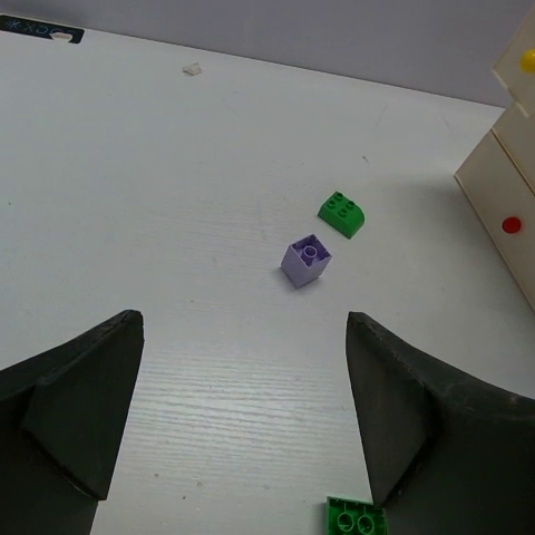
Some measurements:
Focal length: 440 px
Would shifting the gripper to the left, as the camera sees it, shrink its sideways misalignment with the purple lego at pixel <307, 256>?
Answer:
No.
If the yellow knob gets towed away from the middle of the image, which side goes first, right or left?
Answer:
Right.
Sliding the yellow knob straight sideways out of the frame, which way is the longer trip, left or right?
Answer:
Left.
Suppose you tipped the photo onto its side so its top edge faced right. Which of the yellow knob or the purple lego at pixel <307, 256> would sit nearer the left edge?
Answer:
The purple lego.
